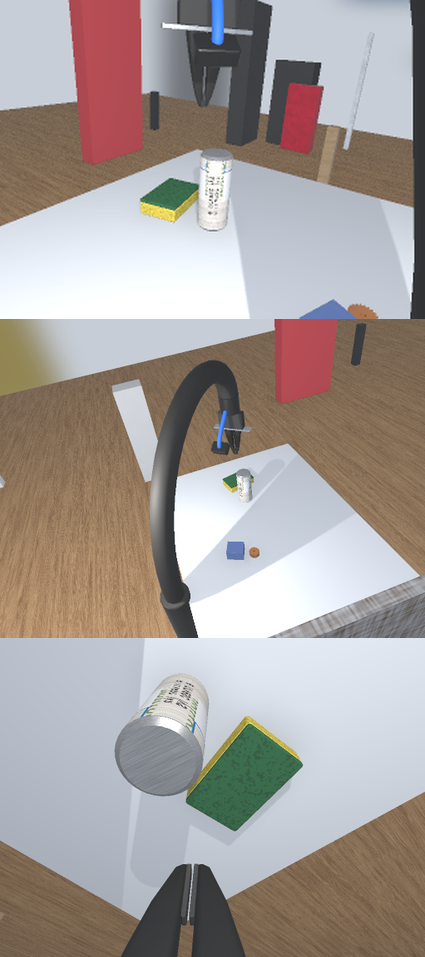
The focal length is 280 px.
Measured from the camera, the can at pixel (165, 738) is 0.154 metres away.
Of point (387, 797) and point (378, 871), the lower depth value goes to point (387, 797).
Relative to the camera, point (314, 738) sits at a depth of 0.293 metres.
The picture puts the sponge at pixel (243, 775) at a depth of 0.284 metres.
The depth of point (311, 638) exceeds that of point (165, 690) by 0.042 metres.
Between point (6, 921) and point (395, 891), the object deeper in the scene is point (6, 921).
